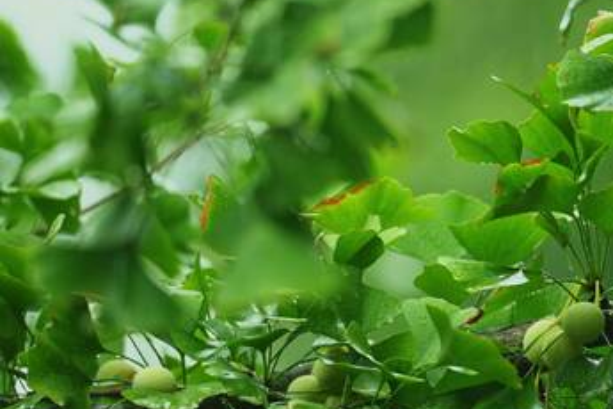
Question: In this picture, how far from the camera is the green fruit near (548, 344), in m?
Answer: approx. 1.094 m

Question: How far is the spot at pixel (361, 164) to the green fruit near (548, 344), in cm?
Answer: approx. 38.9 cm

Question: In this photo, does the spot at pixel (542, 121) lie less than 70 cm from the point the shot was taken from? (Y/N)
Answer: N

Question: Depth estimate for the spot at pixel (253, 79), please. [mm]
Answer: approx. 699 mm

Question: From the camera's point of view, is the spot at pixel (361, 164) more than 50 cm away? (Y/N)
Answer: Y

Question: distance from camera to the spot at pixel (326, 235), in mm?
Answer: approx. 1174 mm

